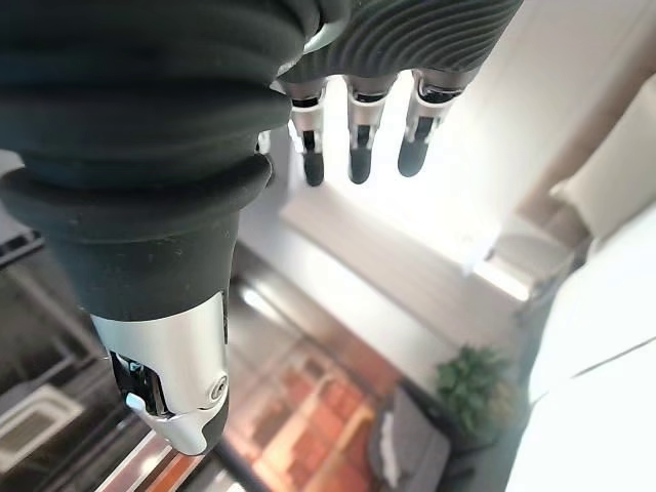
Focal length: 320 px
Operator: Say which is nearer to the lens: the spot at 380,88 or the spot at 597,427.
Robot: the spot at 380,88
